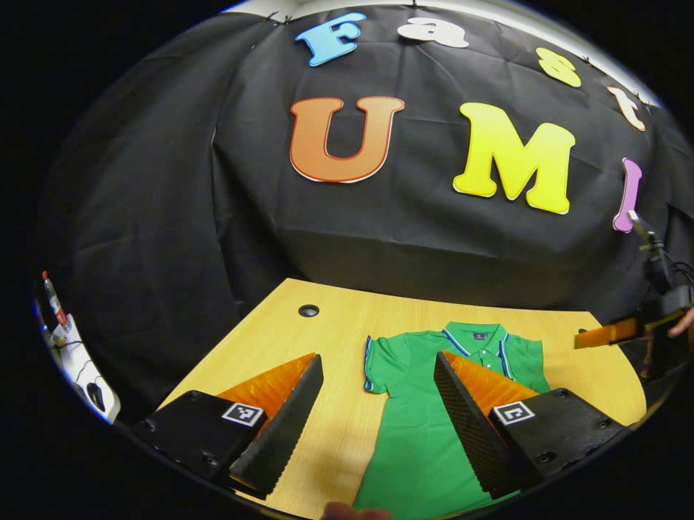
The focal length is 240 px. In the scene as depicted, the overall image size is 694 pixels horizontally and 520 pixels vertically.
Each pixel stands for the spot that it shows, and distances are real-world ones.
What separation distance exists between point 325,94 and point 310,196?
333mm

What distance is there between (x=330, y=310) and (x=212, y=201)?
0.47 meters

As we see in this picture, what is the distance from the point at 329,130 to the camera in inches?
19.87

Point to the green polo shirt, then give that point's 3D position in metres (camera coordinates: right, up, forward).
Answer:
(421, 434), at (0.093, -0.285, 0.226)

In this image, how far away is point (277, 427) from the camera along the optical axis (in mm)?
66

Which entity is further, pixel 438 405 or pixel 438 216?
pixel 438 216

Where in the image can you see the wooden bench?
(262,340)

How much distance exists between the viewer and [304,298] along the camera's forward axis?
23.47 inches

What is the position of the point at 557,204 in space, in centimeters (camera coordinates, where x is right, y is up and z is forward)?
(52.2, 17.0, 38.5)

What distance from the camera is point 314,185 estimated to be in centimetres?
55.8

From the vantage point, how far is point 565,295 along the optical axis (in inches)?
18.42

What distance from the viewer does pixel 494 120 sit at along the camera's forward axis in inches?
14.60

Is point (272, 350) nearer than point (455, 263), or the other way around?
point (272, 350)

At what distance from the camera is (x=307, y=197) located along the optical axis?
22.52 inches

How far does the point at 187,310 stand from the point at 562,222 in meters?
1.08

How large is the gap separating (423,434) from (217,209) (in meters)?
0.74

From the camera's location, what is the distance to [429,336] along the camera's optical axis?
45.1 cm

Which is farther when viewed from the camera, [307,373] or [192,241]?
[192,241]

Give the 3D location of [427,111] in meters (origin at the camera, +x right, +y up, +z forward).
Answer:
(0.176, 0.415, 0.427)
